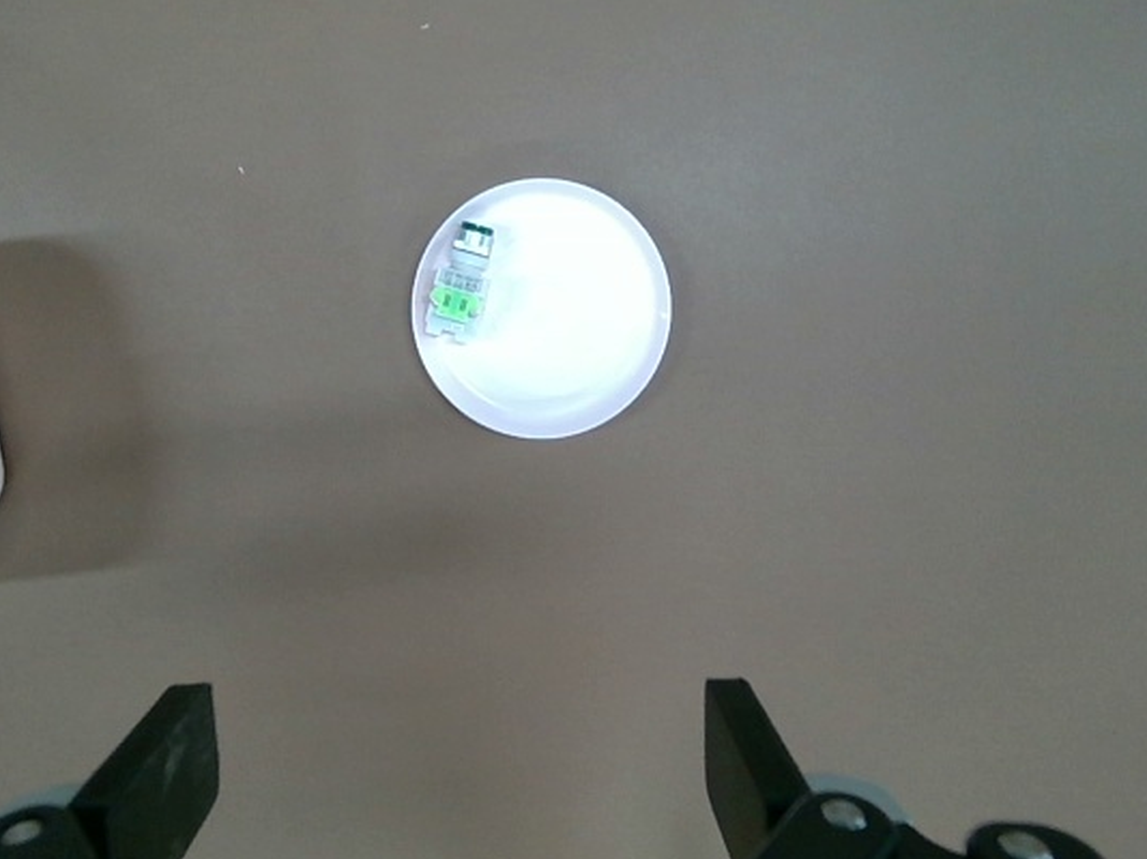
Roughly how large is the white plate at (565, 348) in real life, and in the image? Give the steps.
Physical span ≈ 18.4 cm
Opposite edges: (541, 179), (541, 437)
Span in pixels = 437 - 179 = 258 px
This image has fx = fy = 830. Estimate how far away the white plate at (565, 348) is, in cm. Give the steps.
Distance from the camera = focal length * physical span / span in pixels = 830 * 18.4 / 258 = 59.2 cm
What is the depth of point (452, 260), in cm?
58.0
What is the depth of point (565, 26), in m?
0.581
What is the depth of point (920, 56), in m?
0.574
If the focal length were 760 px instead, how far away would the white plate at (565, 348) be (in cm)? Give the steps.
Distance from the camera = focal length * physical span / span in pixels = 760 * 18.4 / 258 = 54.2 cm
